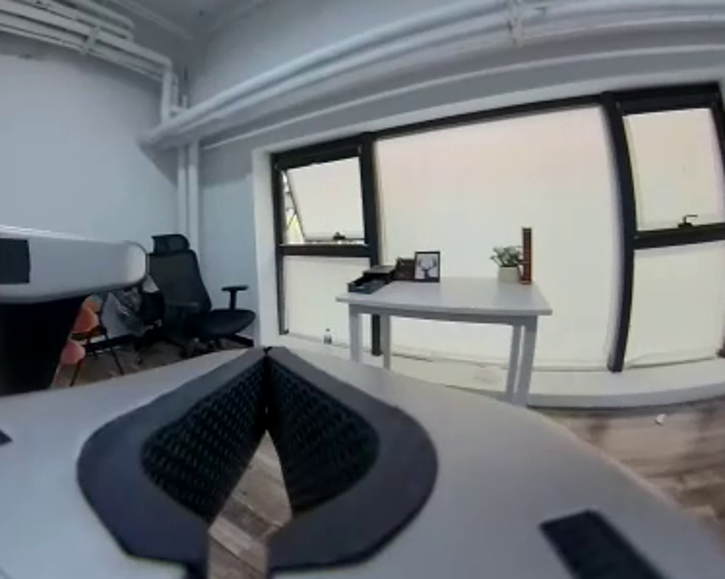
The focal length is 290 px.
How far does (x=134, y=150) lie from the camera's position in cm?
193.2

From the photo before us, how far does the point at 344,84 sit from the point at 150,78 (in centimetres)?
217.2

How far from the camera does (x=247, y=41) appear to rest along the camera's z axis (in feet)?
5.67

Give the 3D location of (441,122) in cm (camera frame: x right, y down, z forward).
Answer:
(59.4, -108.4, 183.8)

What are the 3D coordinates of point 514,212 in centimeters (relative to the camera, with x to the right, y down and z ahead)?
(100.2, -44.7, 187.4)

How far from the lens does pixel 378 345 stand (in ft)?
7.84

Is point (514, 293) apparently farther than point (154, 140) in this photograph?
No

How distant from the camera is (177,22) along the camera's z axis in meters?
1.65

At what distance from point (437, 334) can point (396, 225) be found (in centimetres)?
83.9

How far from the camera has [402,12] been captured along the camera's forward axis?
1.34 meters

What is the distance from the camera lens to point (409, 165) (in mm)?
2033

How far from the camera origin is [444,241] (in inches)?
81.87

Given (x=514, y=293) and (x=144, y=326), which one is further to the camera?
(x=144, y=326)

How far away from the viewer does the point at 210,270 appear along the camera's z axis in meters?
2.56

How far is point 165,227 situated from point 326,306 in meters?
1.75

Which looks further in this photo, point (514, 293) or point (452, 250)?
point (452, 250)

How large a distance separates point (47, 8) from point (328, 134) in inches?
94.55

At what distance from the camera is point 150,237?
2.24 m

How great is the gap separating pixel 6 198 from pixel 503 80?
11.466ft

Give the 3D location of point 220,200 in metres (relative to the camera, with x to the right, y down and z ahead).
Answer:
(-1.272, -0.779, 2.345)

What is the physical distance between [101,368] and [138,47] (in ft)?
8.87
